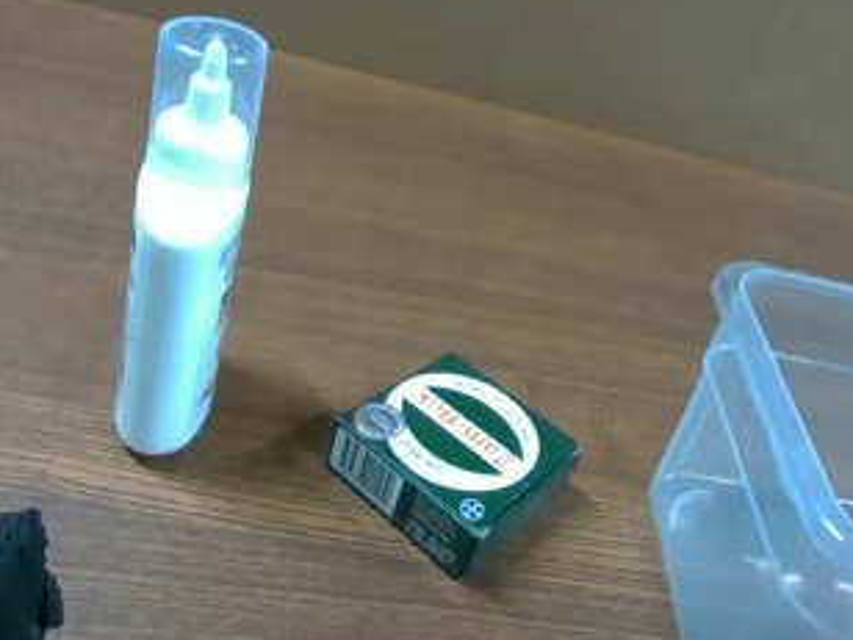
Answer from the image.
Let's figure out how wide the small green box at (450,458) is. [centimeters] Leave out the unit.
6.6
